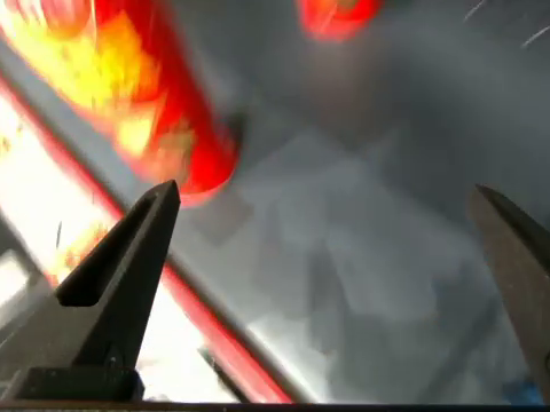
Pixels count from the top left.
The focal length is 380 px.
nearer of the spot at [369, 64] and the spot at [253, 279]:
The spot at [253, 279].
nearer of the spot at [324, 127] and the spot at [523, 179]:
The spot at [523, 179].
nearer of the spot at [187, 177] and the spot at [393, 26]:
The spot at [187, 177].
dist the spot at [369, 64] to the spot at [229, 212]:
6 inches.
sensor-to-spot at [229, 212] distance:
11 inches.
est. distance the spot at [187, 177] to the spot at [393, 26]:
8 inches.
